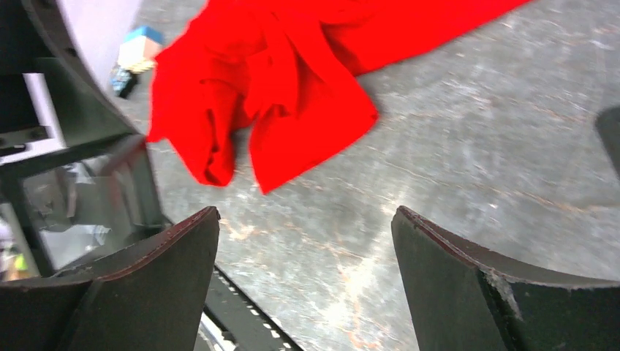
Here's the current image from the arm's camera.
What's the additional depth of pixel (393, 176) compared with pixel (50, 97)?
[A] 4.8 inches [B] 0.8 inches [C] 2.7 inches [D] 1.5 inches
C
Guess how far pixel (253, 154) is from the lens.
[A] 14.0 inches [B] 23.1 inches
A
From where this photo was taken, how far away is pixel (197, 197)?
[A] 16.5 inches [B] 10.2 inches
A
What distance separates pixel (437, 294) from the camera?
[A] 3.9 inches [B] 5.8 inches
A
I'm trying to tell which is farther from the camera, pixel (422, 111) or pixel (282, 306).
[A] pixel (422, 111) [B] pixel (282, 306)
B
